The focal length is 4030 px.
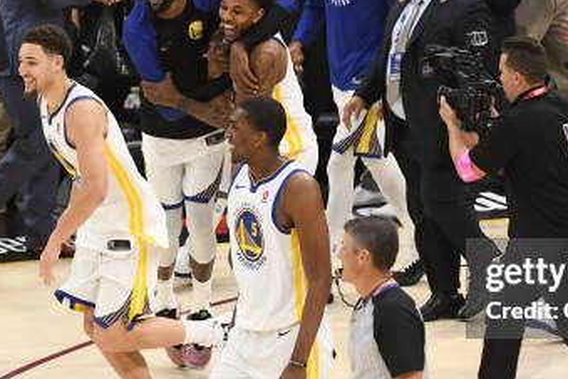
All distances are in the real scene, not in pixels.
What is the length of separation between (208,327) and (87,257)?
1.90 ft

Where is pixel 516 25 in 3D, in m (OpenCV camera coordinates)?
(1.44, -1.01, 24.86)

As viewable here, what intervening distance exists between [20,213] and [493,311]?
814cm

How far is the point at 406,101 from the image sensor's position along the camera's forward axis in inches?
788

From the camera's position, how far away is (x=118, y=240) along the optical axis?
16598 mm

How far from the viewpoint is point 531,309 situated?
58.7 ft

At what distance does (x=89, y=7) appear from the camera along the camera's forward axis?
84.6ft

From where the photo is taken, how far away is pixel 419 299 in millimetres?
21445

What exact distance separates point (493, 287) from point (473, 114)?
86 centimetres

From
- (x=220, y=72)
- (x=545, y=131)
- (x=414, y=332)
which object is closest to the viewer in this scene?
(x=414, y=332)

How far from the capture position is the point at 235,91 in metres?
19.4

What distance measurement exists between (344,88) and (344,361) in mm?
2633

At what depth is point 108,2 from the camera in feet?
76.1

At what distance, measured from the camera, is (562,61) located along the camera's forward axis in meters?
25.7

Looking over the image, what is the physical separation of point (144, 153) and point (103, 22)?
4.23 meters

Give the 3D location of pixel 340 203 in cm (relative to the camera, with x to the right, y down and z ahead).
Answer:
(30, 8, 2147)

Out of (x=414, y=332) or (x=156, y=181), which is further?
(x=156, y=181)

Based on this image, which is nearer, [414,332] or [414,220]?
[414,332]

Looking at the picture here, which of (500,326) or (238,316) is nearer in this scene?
(238,316)

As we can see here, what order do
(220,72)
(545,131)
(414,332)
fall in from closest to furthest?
(414,332), (545,131), (220,72)

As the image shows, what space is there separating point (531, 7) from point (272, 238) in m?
11.0

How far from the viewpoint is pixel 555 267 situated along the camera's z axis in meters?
16.7

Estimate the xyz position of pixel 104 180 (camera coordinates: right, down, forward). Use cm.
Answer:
(-72, -4, 1613)
